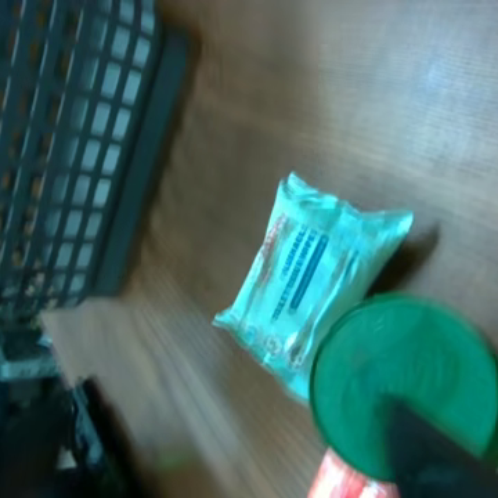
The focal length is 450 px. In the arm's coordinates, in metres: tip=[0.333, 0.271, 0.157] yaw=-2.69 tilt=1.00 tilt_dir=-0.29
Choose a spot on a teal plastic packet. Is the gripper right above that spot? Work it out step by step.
Teal plastic packet: at (329, 246)
Where the gripper would land: (334, 395)
Gap right in the picture ≈ -0.069 m
Gap up in the picture ≈ 0.061 m
Picture right, in the arm's axes = (cos(yaw), sin(yaw)) = (cos(-2.69), sin(-2.69)) = (-0.900, -0.436)
Picture up, in the arm's axes = (-sin(yaw), cos(yaw)) = (0.436, -0.900)
Move = gap right × picture right + gap up × picture up = -0.069 × (-0.900, -0.436) + 0.061 × (0.436, -0.900) = (0.089, -0.025) m
New position = tip + move = (0.333, 0.271) + (0.089, -0.025) = (0.422, 0.246) m
Distance to move = √(0.089² + (-0.025)²) = 0.092 m
Lined up (within 0.02 m)? 0.092 ≥ 0.02, so no
